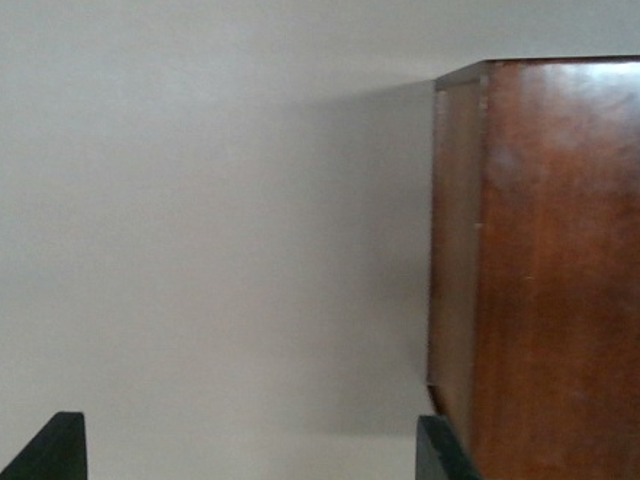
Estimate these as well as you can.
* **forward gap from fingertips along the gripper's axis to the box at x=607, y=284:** 232 mm
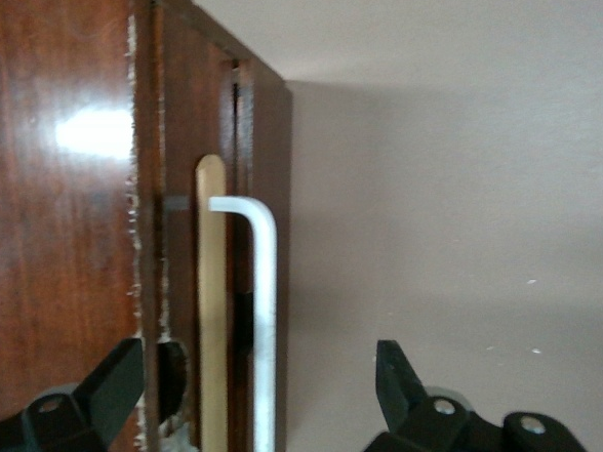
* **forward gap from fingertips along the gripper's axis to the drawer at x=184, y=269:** 18 mm
